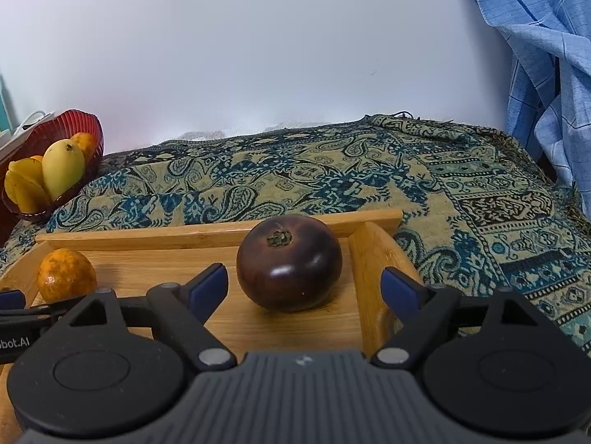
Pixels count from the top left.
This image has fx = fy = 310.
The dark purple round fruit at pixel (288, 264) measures 6.6 cm across.
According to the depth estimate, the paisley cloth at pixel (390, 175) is 32.7 cm from the camera.
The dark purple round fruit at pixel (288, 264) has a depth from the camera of 16.6 cm.
